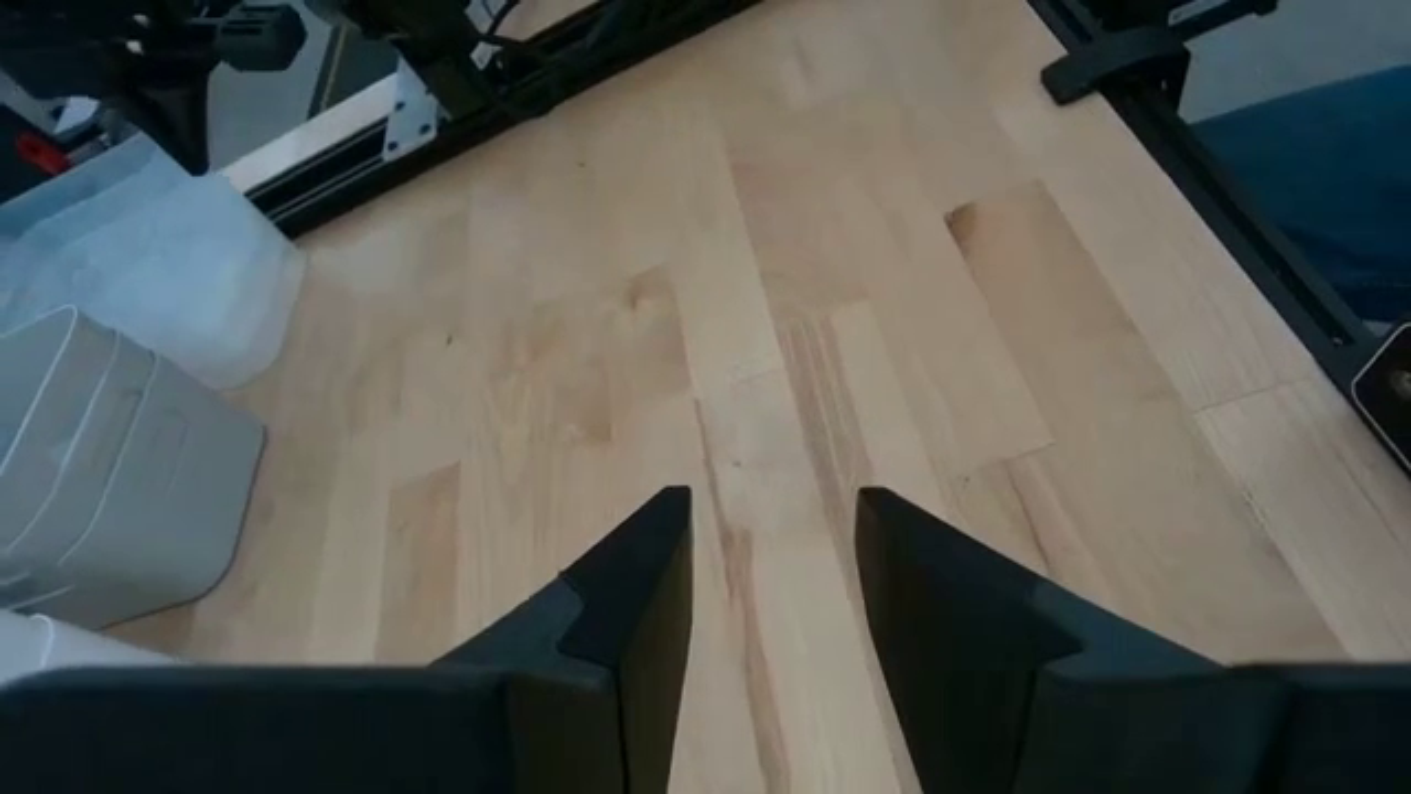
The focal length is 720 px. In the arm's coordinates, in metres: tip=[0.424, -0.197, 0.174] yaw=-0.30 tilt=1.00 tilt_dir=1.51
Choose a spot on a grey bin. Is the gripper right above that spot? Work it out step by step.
Grey bin: pixel (120, 552)
Where the gripper would land: (925, 734)
Gap right in the picture ≈ -0.393 m
Gap up in the picture ≈ 0.104 m
Picture right, in the arm's axes = (cos(yaw), sin(yaw)) = (cos(-0.30), sin(-0.30)) = (0.955, -0.296)
Picture up, in the arm's axes = (-sin(yaw), cos(yaw)) = (0.296, 0.955)
Move = gap right × picture right + gap up × picture up = -0.393 × (0.955, -0.296) + 0.104 × (0.296, 0.955) = (-0.345, 0.216) m
Goal = tip + move = (0.424, -0.197) + (-0.345, 0.216) = (0.079, 0.019) m
Length of the move = √((-0.345)² + 0.216²) = 0.407 m
Lined up (within 0.02 m)? 0.407 ≥ 0.02, so no
